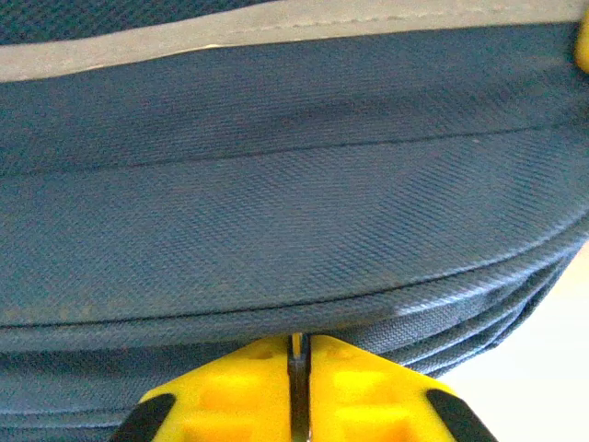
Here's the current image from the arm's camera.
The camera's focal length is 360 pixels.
[request] How far does pixel 447,218 lie from the point of view of this shot? Roughly is fine.
[reply] 83 millimeters
[request] If I'm looking through this camera, how far away is pixel 422,38? Roughly is fine.
[reply] 106 millimeters
[request] does pixel 339,253 sit further than 50 millimeters away from the lens
[reply] yes
[request] quick q: pixel 415,331 farther from cam than pixel 427,256?
[reply] yes
